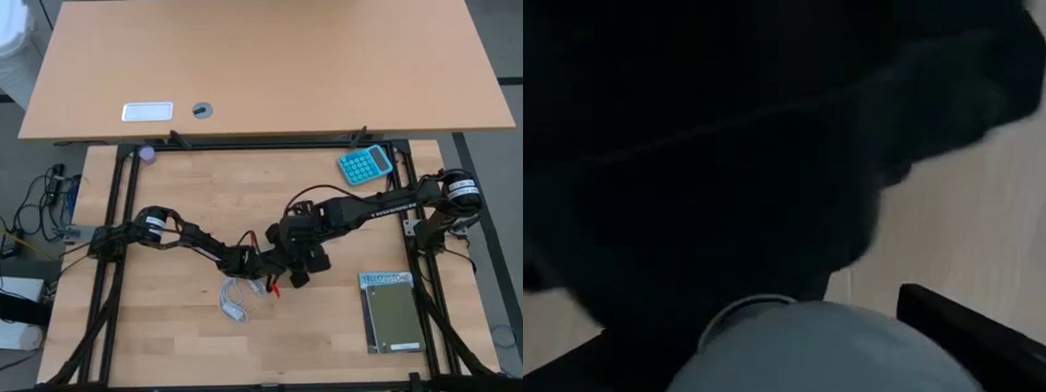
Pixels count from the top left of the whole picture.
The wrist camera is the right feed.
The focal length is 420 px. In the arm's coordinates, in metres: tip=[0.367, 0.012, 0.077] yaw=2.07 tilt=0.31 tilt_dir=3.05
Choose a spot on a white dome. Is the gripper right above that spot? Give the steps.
White dome: at (829, 377)
Spot straight below the gripper: (800, 303)
Error right in the picture ≈ -0.010 m, ignoring height (the point only appears right of the landing spot because of the viewpoint)
Error up in the picture ≈ 0.003 m
Picture right, in the arm's axes = (cos(yaw), sin(yaw)) = (cos(2.07), sin(2.07)) = (-0.479, 0.878)
Picture up, in the arm's axes = (-sin(yaw), cos(yaw)) = (-0.878, -0.479)
Move = error right × picture right + error up × picture up = -0.010 × (-0.479, 0.878) + 0.003 × (-0.878, -0.479) = (0.002, -0.010) m
Goal = tip + move = (0.367, 0.012) + (0.002, -0.010) = (0.369, 0.002) m
Length of the move = √(0.002² + (-0.010)²) = 0.010 m
Lined up (within 0.02 m)? 0.010 < 0.02, so yes
